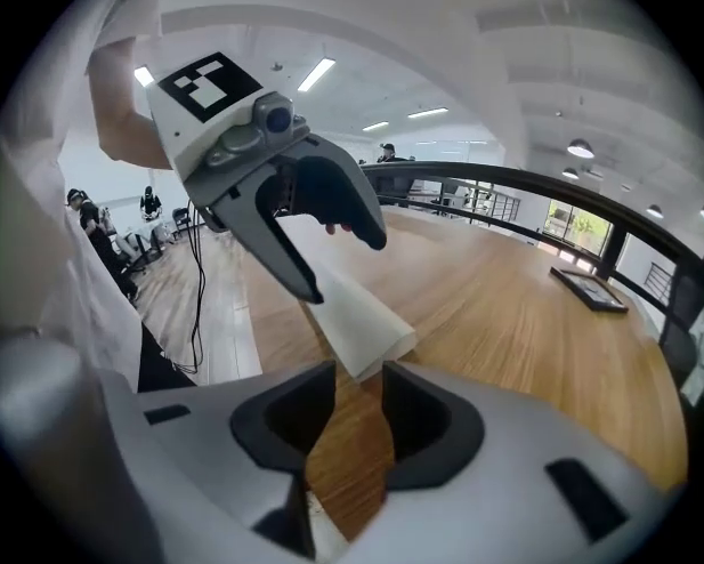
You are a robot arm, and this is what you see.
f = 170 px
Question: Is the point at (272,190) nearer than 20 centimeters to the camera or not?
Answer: yes

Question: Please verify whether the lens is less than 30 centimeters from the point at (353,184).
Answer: yes

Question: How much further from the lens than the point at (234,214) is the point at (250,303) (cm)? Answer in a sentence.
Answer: Subtracting the depth of the point at (234,214) from that of the point at (250,303) gives 11.2 centimeters.

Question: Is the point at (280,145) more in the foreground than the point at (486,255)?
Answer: yes

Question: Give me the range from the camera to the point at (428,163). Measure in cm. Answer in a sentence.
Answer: From where the picture was taken, the point at (428,163) is about 78.1 centimeters away.

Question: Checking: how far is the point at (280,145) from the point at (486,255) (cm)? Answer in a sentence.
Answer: Measured in 3D, the distance from the point at (280,145) to the point at (486,255) is 40.9 centimeters.

